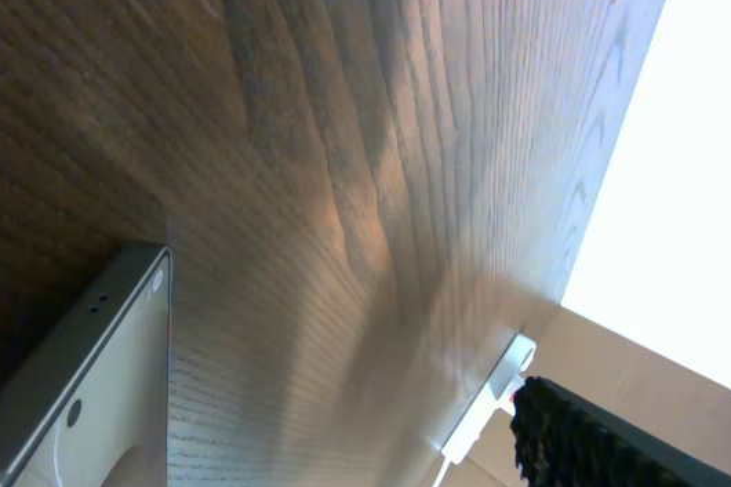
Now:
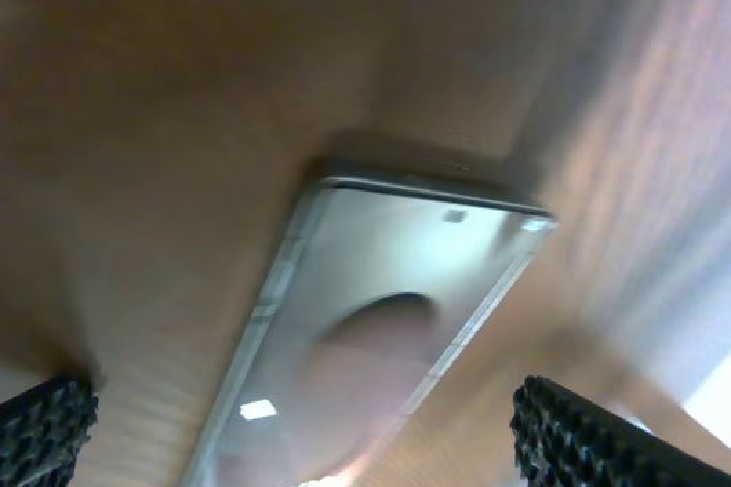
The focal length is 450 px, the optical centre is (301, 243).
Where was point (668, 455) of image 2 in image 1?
on the gripper
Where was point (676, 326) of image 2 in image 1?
[521, 258]
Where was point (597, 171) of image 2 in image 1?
[364, 198]
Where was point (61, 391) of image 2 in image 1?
on the gripper
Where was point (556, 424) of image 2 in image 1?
on the gripper
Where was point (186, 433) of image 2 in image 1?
out of view
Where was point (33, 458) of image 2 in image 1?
on the gripper
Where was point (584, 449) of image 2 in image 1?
on the gripper
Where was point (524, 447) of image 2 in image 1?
on the gripper
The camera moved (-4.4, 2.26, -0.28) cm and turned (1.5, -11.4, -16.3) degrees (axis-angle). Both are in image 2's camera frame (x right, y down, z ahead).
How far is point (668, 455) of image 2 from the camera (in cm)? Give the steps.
Match in image 1: it moves with the camera, so can't triangulate
Depth ≈ 6.3 cm
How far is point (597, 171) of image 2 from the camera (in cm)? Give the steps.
Match in image 1: (364, 198)
Lens distortion: small
With the camera's turn undone = (364, 198) rotated by (-1.5, 11.4, 16.3) degrees = (467, 241)
Parallax in x = 467 − 597 = -130 px
Pixels from centre = 467 − 301 = 166 px
Depth = (focal length × move right − pixels from centre × move ahead) / parallax = (450 × (-4.4) − 166 × (-0.28)) / (-130) = (-1980 − (-46.48)) / (-130) = -1933.52 / (-130) = 14.9 cm
